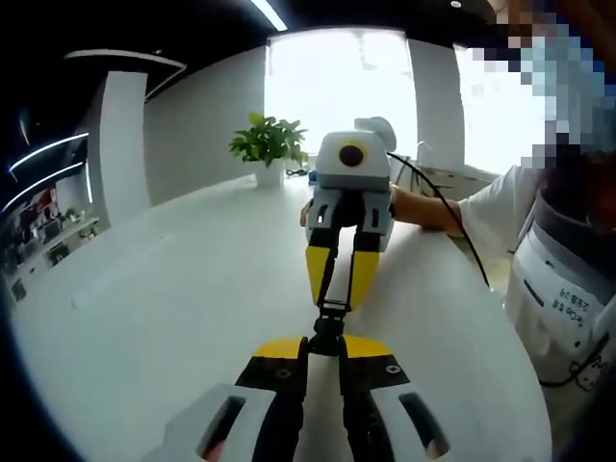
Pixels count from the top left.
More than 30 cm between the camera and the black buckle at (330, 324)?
Nope.
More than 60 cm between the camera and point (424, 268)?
Nope.
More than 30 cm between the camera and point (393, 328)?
Nope.
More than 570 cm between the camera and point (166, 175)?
Nope.
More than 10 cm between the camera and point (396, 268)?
Yep.
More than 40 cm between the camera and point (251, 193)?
Yep.
